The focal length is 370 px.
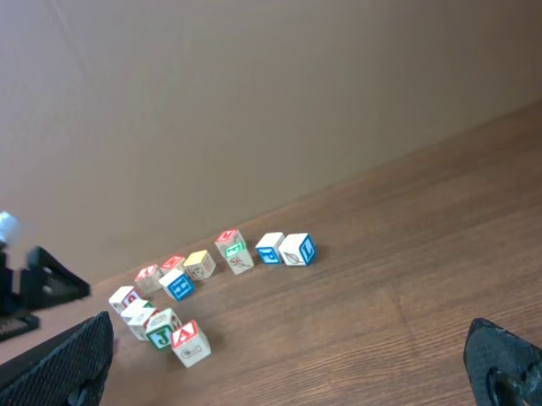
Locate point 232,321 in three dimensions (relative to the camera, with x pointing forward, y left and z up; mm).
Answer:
(420, 44, -136)

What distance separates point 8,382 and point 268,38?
53.8cm

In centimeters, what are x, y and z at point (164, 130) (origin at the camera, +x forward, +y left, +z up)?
(58.3, 16.6, 11.4)

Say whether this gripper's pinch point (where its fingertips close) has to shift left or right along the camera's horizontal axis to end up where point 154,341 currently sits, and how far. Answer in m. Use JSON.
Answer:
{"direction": "left", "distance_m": 0.138}

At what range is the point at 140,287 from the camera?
55.9 centimetres

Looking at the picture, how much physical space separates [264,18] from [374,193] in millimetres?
296

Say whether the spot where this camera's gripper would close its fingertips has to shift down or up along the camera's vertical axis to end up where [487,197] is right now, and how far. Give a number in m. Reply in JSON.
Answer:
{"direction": "up", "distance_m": 0.040}

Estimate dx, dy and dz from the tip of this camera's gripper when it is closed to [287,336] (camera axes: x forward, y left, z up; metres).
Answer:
(0.265, -0.012, -0.097)

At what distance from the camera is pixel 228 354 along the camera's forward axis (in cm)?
37.5

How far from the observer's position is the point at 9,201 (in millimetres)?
629

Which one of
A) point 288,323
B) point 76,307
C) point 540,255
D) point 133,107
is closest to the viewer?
point 540,255

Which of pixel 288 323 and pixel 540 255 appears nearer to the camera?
pixel 540 255

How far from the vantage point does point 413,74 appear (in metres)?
0.552

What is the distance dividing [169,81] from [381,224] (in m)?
0.369

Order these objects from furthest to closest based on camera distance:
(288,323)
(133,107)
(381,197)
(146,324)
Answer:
(133,107) > (381,197) > (146,324) > (288,323)

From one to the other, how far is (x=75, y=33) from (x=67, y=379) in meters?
0.568

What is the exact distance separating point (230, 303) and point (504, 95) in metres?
0.531

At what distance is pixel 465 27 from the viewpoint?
1.720ft

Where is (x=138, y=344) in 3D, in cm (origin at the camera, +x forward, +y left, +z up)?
(46.2, 16.4, -17.6)

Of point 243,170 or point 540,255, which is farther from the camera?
point 243,170

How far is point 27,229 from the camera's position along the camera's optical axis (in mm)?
652

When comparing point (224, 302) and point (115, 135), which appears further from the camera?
point (115, 135)

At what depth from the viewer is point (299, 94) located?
1.844 ft

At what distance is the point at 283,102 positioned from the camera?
0.567 metres

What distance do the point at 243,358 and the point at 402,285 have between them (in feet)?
0.562

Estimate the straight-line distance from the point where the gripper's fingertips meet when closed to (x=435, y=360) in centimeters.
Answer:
22.9

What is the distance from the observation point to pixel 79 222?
650mm
